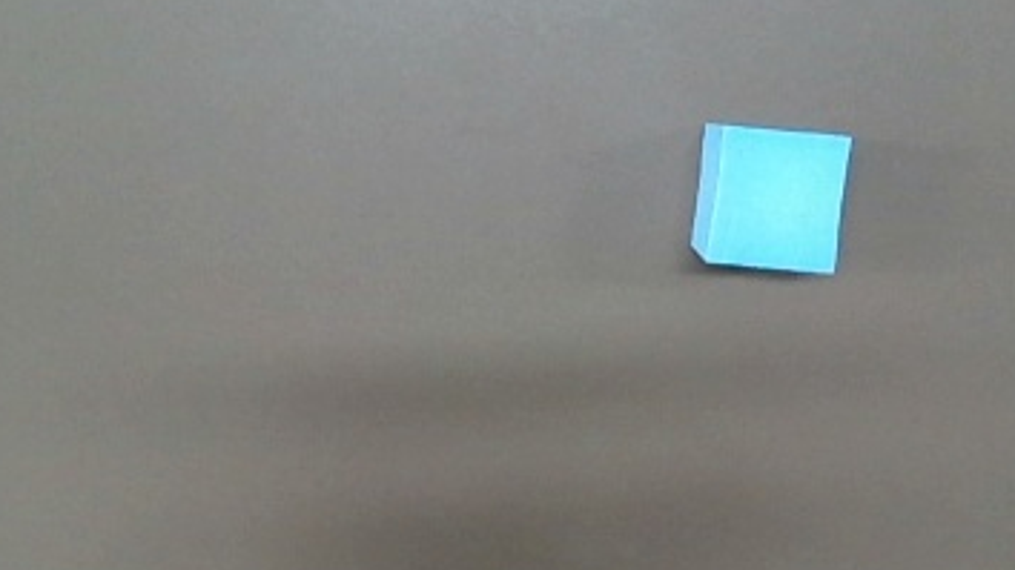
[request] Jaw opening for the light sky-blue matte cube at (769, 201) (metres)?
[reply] 0.066
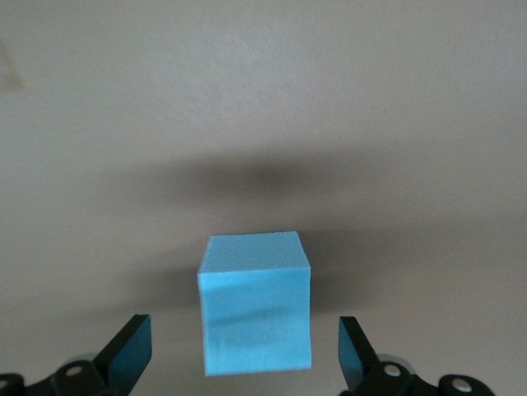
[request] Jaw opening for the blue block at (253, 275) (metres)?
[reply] 0.058
